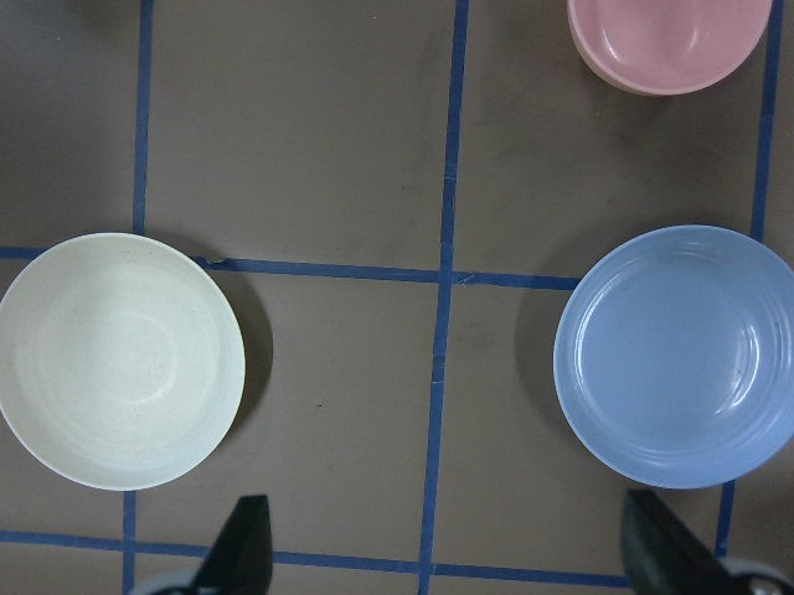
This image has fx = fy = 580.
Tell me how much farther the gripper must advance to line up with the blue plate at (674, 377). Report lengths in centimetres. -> 29.2 centimetres
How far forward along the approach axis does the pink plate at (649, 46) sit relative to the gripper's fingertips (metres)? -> 0.300 metres
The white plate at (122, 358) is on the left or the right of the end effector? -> left
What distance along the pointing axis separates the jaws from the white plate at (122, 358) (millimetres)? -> 302 millimetres
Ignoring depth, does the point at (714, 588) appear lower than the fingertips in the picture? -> yes
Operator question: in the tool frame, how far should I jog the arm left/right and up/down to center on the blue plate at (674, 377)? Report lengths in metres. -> right: 0.203 metres, then down: 0.038 metres
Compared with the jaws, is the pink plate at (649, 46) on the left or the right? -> right
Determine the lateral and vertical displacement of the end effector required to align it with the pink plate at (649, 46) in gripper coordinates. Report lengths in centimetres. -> right: 17.5 centimetres, then up: 21.6 centimetres
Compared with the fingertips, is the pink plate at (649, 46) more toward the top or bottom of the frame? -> top
